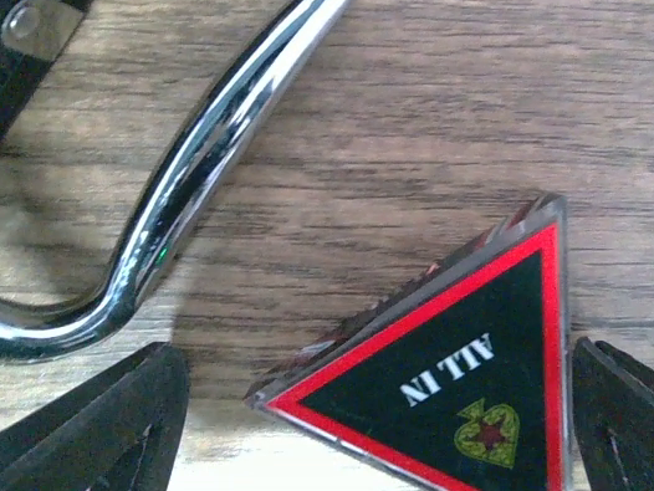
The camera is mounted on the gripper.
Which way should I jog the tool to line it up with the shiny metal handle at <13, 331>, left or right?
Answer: left
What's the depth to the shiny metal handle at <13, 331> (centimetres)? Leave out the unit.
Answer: 8
